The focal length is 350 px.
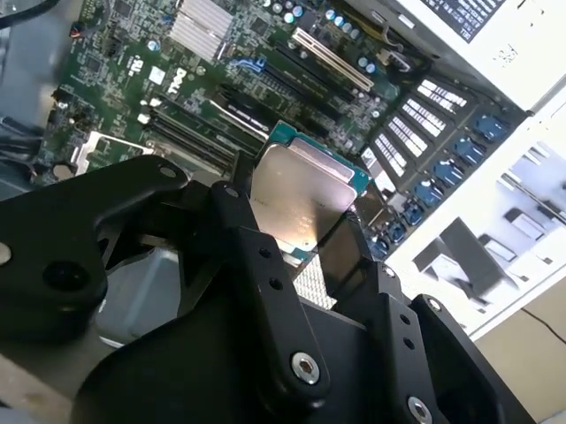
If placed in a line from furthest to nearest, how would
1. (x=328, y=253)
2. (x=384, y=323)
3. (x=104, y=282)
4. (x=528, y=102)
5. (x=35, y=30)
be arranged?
(x=35, y=30) > (x=528, y=102) > (x=328, y=253) > (x=384, y=323) > (x=104, y=282)

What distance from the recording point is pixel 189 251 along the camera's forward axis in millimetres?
104

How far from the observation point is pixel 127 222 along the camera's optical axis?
3.60 inches

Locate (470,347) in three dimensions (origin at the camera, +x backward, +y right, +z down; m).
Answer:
(-0.100, 0.054, 0.039)

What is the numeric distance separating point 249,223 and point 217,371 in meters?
0.046

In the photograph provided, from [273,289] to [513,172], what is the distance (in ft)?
1.416

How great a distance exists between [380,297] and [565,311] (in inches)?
86.86

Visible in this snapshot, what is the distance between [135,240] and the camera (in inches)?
4.02

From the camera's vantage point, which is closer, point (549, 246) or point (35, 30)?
point (35, 30)

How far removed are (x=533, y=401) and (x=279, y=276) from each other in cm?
293.0

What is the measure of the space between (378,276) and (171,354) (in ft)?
0.231

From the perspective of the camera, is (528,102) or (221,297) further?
(528,102)

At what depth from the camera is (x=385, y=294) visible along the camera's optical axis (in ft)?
0.330

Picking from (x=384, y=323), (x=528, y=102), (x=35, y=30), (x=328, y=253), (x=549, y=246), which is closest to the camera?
(x=384, y=323)

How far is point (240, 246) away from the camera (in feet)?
0.278

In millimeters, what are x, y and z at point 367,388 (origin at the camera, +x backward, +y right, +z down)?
(-73, 18, 37)

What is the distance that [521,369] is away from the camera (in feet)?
6.612

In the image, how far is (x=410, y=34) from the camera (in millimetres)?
234

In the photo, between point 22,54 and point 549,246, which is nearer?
point 22,54

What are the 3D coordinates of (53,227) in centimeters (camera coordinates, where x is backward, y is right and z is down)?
(-6.9, -4.6, 0.3)

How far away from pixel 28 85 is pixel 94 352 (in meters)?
0.390

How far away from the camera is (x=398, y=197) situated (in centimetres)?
27.9

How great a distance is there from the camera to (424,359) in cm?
8.1
